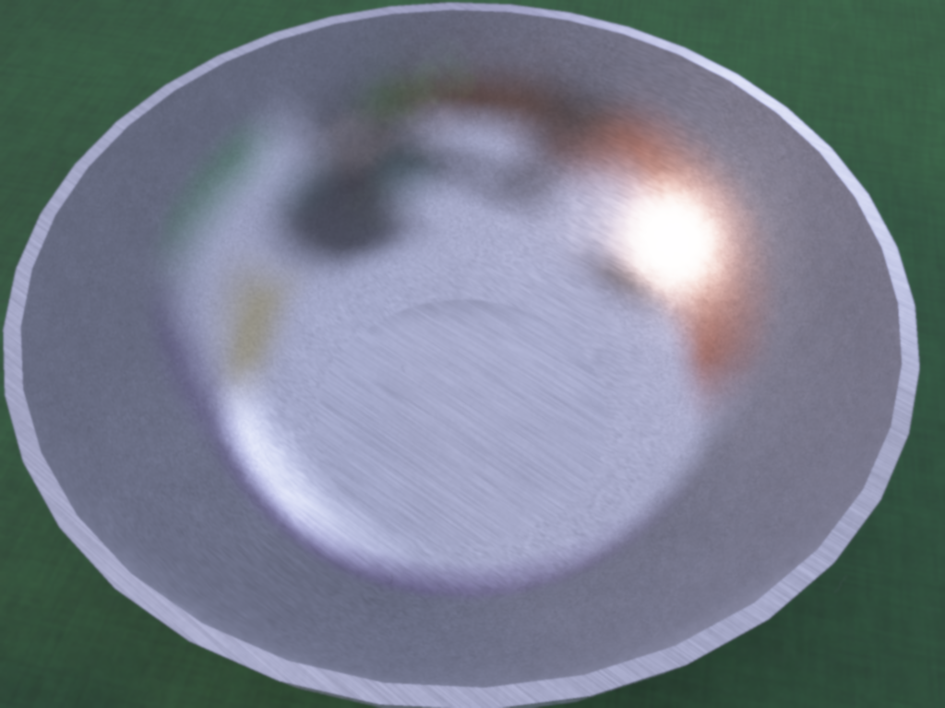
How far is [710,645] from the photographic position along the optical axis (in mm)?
138

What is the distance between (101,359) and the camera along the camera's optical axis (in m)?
0.194

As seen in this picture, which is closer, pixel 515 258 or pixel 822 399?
pixel 822 399

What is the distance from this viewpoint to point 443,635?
7.10 inches

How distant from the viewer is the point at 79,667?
19.2 cm

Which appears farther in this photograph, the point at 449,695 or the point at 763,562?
the point at 763,562

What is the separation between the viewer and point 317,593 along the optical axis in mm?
187

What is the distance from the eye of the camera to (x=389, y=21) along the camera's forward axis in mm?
232

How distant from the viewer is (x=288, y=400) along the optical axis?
0.225 m

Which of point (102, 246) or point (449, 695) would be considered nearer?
point (449, 695)

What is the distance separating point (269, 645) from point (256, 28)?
0.235 m

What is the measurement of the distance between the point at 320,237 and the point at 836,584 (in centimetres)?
14.8

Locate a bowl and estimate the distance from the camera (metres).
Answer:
(460, 356), 0.235 metres

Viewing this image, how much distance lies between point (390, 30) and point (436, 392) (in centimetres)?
9.0

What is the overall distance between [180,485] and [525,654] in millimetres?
78

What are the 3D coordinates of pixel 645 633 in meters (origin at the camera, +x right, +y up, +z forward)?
(0.030, -0.049, 0.166)

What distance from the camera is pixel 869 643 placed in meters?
0.197

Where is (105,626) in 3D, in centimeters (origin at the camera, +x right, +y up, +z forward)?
(-7.7, -5.7, 19.8)
